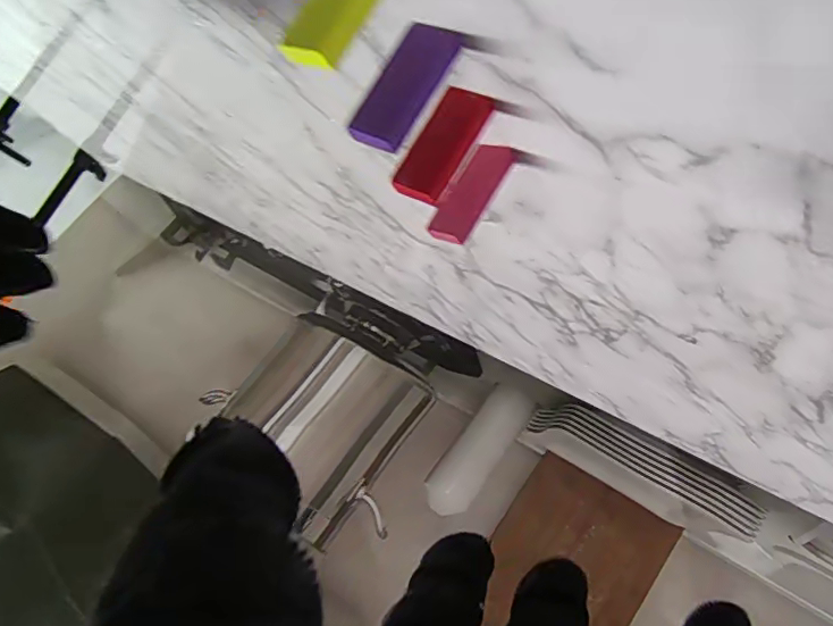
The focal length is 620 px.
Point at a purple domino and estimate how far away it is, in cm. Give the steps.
Pixel: (429, 48)
Endpoints: (367, 145), (442, 28)
Size in the image = √((442 − 367)² + (145 − 28)²) = 139 px
Actual size ≈ 4.5 cm
Distance from the camera = focal length × actual size / size in the image = 620 × 4.5 / 139 = 20.1 cm
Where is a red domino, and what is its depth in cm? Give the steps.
Pixel: (464, 108)
Endpoints: (411, 196), (474, 92)
Size in the image = √((474 − 411)² + (196 − 92)²) = 122 px
Actual size ≈ 4.5 cm
Distance from the camera = focal length × actual size / size in the image = 620 × 4.5 / 122 = 22.9 cm
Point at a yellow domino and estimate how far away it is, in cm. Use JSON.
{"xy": [334, 14], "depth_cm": 16.7}
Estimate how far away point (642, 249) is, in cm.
26.4
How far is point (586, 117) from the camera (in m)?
0.202
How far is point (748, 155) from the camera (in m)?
0.176
